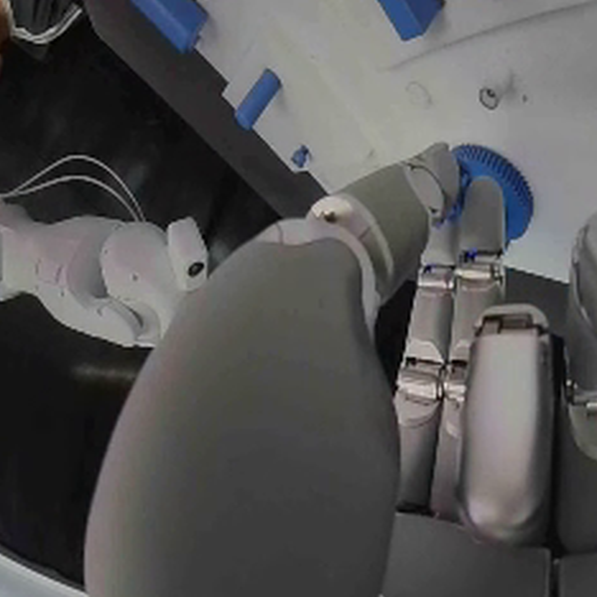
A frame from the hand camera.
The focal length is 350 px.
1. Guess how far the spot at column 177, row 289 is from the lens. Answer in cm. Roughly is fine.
About 36 cm from the camera.
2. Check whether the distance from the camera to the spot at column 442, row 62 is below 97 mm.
No
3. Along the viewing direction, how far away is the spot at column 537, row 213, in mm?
Depth: 171 mm.
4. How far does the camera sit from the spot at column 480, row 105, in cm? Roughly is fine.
Looks like 15 cm.
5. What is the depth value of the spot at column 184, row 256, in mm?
351 mm.
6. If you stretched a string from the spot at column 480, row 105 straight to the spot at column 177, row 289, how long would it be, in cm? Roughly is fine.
Roughly 31 cm in a straight line.
